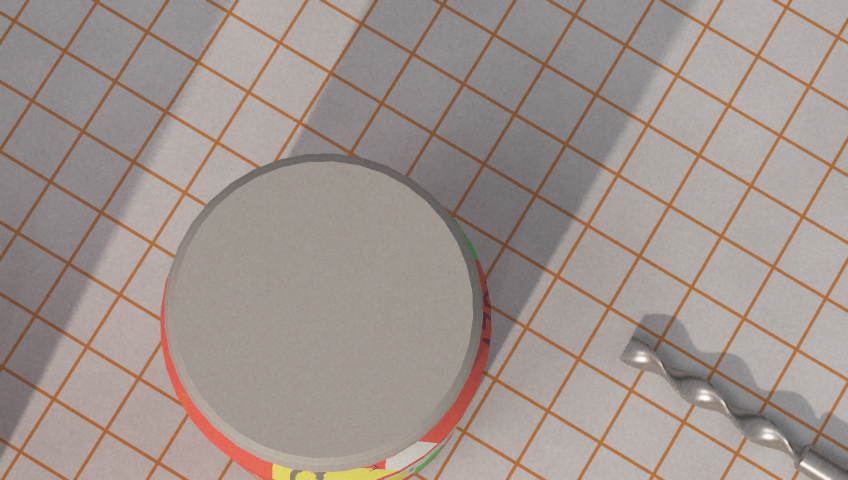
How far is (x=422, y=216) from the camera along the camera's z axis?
38.5cm

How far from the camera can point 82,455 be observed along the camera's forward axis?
477 mm

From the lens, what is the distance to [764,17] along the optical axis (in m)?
0.50

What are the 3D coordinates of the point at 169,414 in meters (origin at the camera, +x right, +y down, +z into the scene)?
(-0.060, 0.041, 0.479)

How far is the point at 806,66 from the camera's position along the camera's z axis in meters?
0.50

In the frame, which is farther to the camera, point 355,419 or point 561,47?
point 561,47

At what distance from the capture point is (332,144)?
1.610 feet

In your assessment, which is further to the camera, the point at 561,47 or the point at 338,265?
the point at 561,47

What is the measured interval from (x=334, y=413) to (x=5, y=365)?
0.13 meters

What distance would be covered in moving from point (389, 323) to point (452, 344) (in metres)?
0.01

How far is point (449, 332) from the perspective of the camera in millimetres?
381

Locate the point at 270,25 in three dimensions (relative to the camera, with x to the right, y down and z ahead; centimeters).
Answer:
(-3.8, -5.3, 49.5)

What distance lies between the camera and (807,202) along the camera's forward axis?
1.611ft

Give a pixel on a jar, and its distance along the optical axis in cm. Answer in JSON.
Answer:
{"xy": [326, 321], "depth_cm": 38.1}

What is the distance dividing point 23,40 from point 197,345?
0.14 meters

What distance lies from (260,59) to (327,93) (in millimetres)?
18

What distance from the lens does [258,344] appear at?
380 mm

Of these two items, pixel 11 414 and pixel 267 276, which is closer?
pixel 267 276
